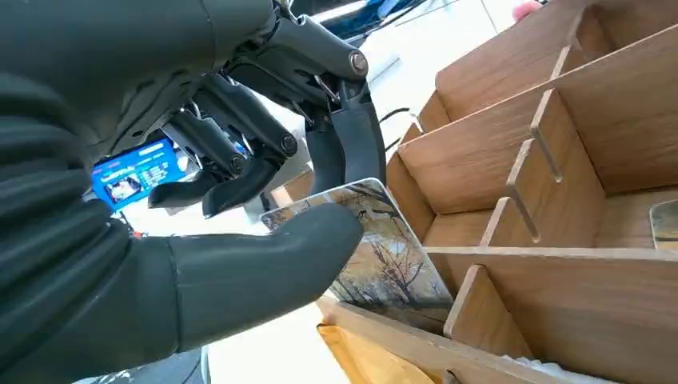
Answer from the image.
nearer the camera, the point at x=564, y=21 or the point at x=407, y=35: point at x=564, y=21
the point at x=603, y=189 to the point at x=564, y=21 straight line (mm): 79
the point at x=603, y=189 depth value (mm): 132
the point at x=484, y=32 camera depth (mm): 513
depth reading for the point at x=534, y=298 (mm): 93
